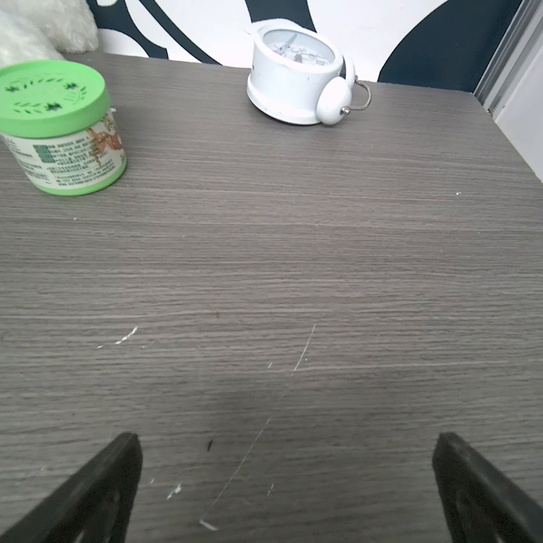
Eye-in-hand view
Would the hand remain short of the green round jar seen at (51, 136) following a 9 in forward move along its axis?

No.

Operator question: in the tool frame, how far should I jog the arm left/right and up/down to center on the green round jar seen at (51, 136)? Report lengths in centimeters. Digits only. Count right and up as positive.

-14.0, 7.6

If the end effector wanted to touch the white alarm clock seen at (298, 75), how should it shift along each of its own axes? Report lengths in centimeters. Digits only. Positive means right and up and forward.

-0.1, 11.3, 23.4

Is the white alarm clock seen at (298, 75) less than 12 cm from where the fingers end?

No.

